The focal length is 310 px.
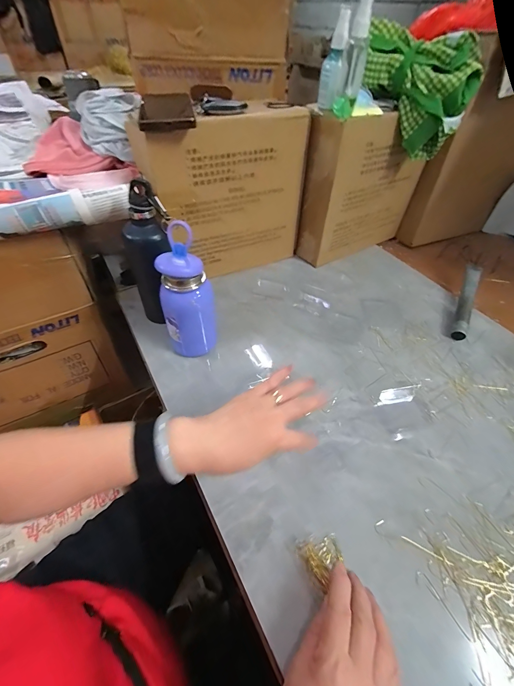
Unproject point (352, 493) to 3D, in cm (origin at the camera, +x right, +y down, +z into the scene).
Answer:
(11.3, 17.9, 36.3)

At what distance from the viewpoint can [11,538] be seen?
54.7 cm

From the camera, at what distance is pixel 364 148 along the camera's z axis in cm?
54.0

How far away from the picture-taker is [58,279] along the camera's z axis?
54.1 cm

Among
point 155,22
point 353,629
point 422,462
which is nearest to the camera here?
point 353,629

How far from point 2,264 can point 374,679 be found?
0.667m

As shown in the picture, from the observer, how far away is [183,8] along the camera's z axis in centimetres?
58.4

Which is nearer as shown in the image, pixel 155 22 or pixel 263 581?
pixel 263 581

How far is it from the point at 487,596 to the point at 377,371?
282mm

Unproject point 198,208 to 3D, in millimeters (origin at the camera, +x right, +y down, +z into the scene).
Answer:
(-103, -235, 535)

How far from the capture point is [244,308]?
583mm

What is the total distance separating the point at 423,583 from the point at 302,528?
0.129 meters

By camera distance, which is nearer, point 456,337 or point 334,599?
point 334,599

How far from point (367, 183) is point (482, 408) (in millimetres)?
458

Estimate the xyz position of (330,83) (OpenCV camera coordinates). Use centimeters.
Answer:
(12.1, -43.1, 50.7)

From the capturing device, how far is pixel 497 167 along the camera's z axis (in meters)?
0.715

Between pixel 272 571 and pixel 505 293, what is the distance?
2.353ft

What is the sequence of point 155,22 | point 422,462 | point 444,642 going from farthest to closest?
point 155,22
point 422,462
point 444,642

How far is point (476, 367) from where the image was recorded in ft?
1.665

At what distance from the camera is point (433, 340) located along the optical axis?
54.8 centimetres

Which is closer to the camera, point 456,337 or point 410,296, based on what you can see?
point 456,337

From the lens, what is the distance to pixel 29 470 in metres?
0.272

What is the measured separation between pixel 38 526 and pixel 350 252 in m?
0.845
